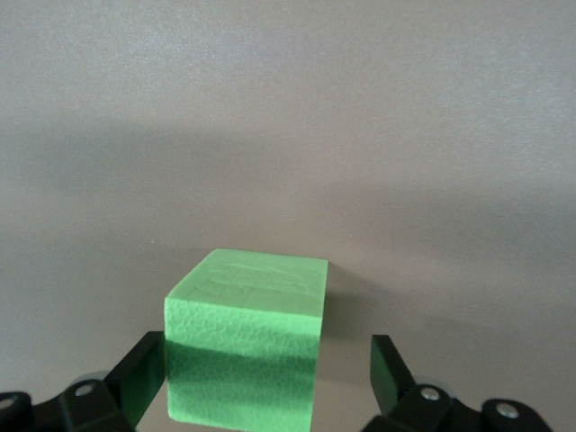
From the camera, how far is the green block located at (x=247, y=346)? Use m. 0.130
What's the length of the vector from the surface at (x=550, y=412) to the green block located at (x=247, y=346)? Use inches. 6.9
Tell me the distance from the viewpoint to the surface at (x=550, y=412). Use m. 0.187
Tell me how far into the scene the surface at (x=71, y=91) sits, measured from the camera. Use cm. 17.6
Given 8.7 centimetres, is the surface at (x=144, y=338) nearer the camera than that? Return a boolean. False
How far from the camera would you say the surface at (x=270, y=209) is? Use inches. 7.0
